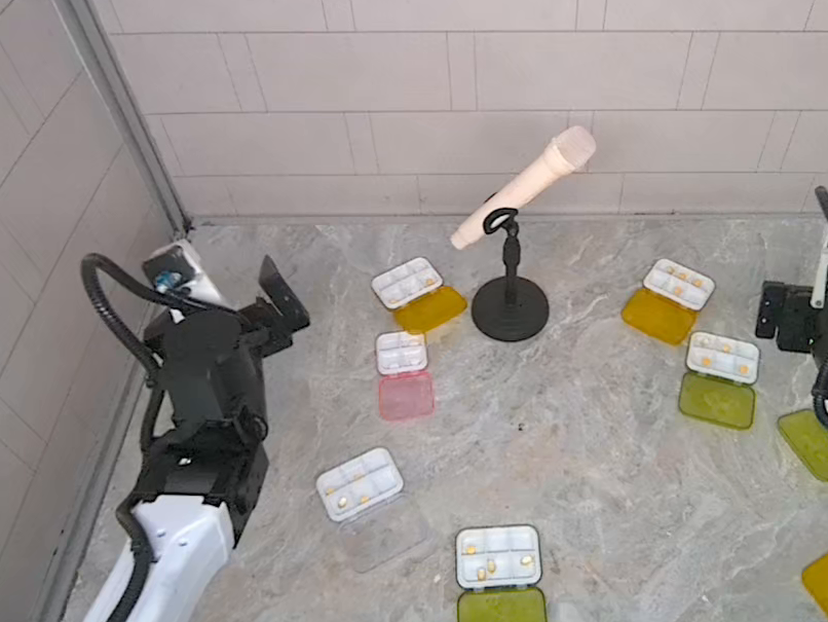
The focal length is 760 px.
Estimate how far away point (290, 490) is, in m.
0.925
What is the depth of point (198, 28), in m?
1.013
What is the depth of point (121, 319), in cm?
53.0
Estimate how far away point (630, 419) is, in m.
0.997
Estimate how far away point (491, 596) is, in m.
0.846
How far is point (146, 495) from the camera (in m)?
0.555
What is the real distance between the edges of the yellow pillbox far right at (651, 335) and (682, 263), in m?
0.130
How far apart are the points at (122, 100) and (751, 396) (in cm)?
95.8
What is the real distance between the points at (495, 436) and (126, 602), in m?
0.555
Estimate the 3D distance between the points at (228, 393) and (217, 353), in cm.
4.3
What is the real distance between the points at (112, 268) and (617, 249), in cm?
77.3
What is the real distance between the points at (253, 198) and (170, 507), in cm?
77.6
